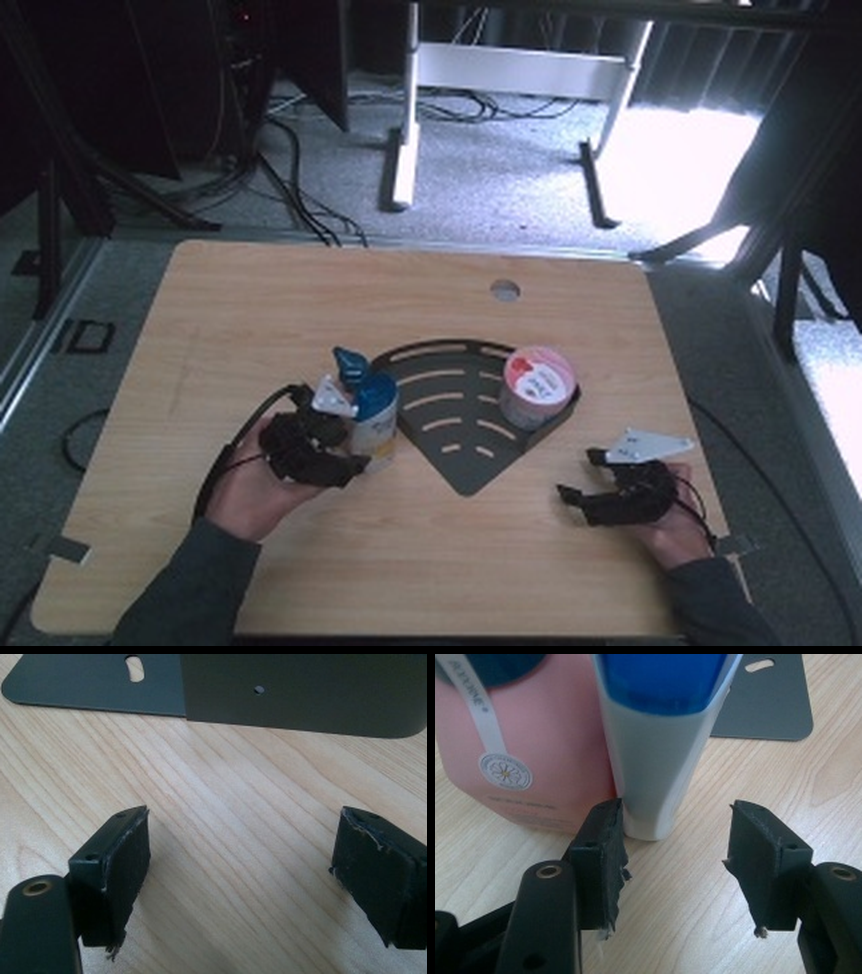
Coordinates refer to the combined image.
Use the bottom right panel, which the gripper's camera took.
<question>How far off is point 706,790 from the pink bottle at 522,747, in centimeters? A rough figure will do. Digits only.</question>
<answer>13</answer>
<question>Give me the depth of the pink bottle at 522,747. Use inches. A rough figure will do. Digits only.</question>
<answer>4</answer>
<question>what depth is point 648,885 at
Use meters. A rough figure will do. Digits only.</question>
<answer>0.17</answer>
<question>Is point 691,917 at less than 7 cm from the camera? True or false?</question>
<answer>false</answer>
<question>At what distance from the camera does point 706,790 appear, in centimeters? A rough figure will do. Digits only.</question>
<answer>19</answer>
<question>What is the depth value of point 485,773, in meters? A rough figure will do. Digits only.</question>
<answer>0.10</answer>
